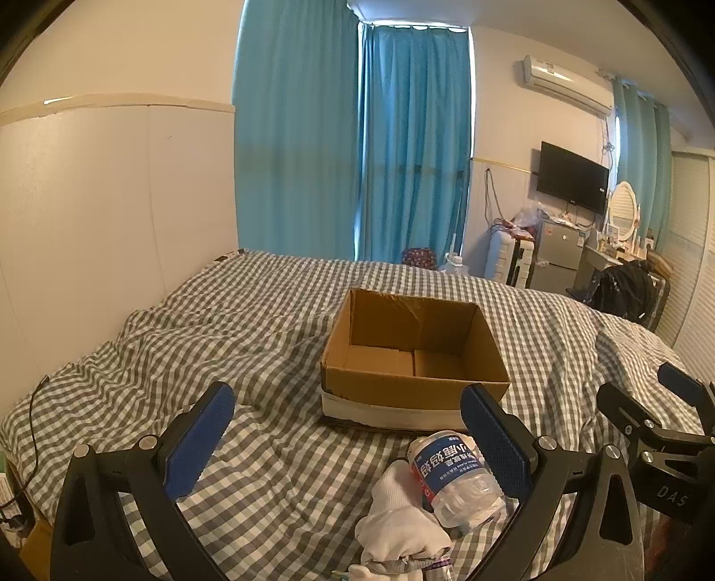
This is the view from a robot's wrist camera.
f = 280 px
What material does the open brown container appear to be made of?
Cardboard.
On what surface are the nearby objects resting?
A bed with a checked cover.
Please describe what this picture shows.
The picture shows a bedroom in which an open cardboard box, a clear plastic container with a blue label and some crumpled white fabric lie on a bed, with dark gripper jaws in the foreground.
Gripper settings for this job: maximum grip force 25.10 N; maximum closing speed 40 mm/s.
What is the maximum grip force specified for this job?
25.10 N.
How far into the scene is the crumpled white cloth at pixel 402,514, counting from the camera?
Close to 17.5 cm.
